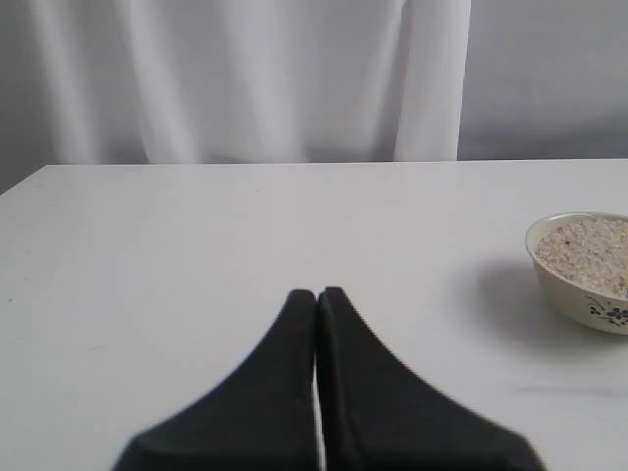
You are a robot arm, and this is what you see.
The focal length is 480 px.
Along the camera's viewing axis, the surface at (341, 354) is 0.084 metres out.
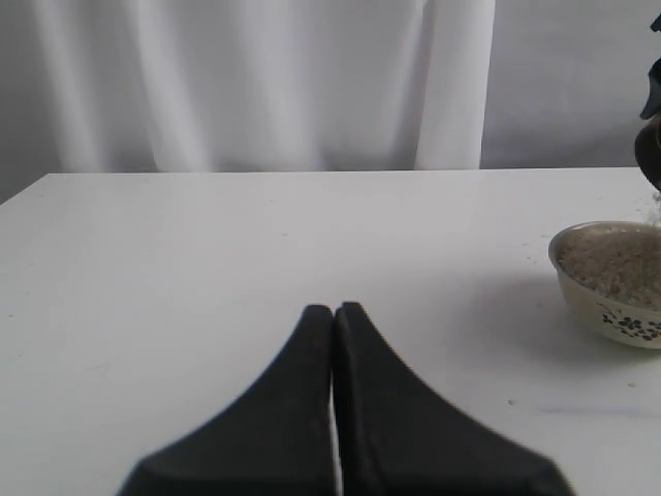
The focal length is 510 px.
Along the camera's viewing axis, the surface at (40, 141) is 0.707 metres out.
